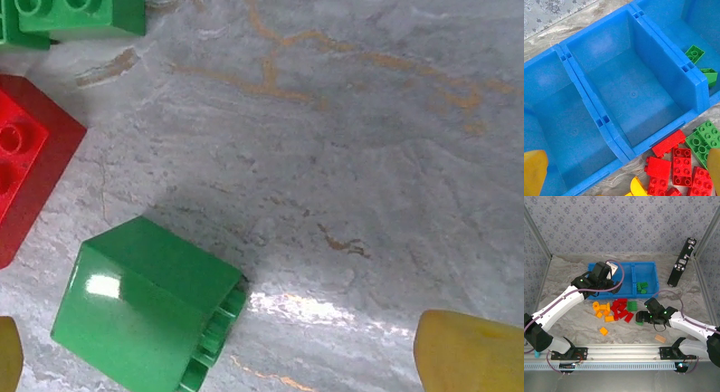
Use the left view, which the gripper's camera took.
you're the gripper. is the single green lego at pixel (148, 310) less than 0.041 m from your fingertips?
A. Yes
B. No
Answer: A. Yes
